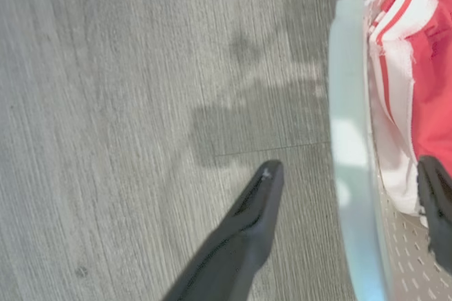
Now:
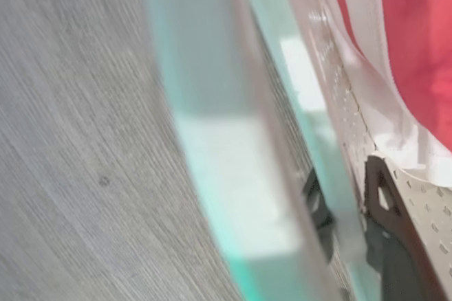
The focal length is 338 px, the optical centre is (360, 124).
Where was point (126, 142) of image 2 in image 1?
[120, 236]
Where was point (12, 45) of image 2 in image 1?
[36, 112]
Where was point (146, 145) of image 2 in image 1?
[142, 243]
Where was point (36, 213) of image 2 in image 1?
out of view
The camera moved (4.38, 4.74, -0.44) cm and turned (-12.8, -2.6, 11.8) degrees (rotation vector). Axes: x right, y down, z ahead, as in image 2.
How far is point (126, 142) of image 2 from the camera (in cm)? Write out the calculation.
In image 1: (120, 236)
Lens distortion: too large to triangulate
Estimated depth ≈ 29.1 cm
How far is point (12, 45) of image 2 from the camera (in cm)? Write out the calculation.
In image 1: (36, 112)
Lens distortion: too large to triangulate
Estimated depth ≈ 25.7 cm
